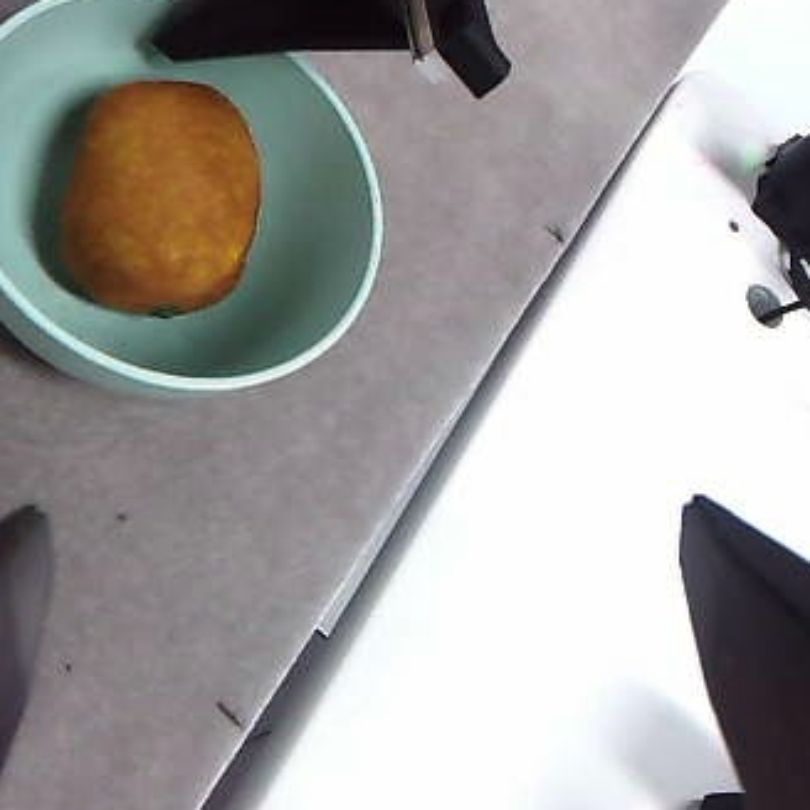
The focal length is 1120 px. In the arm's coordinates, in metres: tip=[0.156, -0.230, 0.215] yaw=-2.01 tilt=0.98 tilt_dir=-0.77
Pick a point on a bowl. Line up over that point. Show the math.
Bowl: pixel (30, 87)
Where the gripper would land: (26, 761)
Offset right in the image ~ -0.033 m
Offset up in the image ~ 0.169 m
Image right, in the arm's axes = (cos(yaw), sin(yaw)) = (cos(-2.01), sin(-2.01)) = (-0.425, -0.905)
Image up, in the arm's axes = (-sin(yaw), cos(yaw)) = (0.905, -0.425)
Move = offset right * image right + offset up * image up = -0.033 * (-0.425, -0.905) + 0.169 * (0.905, -0.425) = (0.167, -0.042) m
Goal = tip + move = (0.156, -0.230) + (0.167, -0.042) = (0.323, -0.272) m
Distance to move = sqrt(0.167**2 + (-0.042)**2) = 0.172 m
Lined up before moving (within 0.02 m)? 0.172 >= 0.02, so no
